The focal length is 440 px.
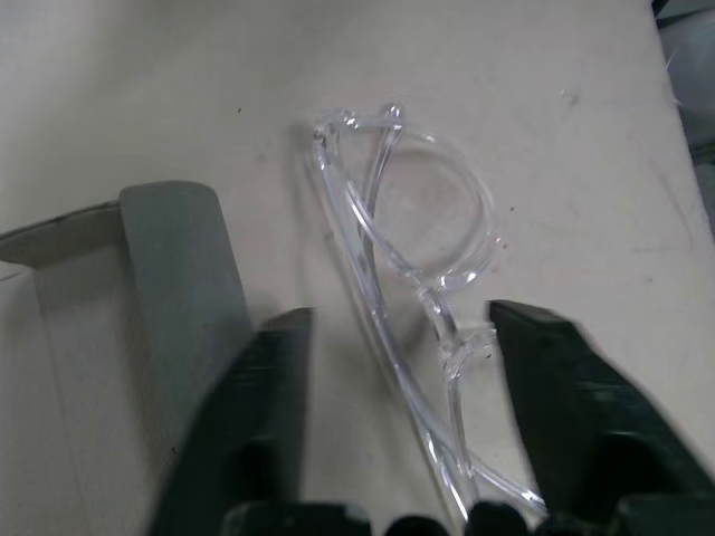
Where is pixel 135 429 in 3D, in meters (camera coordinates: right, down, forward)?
(-0.061, 0.044, 0.120)

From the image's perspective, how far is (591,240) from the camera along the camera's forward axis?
0.132 meters

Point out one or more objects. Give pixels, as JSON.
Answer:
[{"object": "clear glasses", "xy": [408, 212]}]

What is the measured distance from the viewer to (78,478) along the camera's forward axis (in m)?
0.120

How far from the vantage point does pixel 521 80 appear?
140mm

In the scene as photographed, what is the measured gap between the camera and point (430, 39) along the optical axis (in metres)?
0.141

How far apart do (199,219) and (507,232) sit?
0.088 metres

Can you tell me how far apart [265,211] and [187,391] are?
0.056 metres

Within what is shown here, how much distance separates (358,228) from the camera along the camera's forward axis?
13.3cm

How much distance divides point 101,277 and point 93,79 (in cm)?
6.5

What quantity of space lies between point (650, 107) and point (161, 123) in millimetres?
154

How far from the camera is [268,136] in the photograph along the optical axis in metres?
0.135

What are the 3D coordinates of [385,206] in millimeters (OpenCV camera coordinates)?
(9, -19, 134)

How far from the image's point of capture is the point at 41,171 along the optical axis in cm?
13.2

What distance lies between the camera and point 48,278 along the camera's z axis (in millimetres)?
124
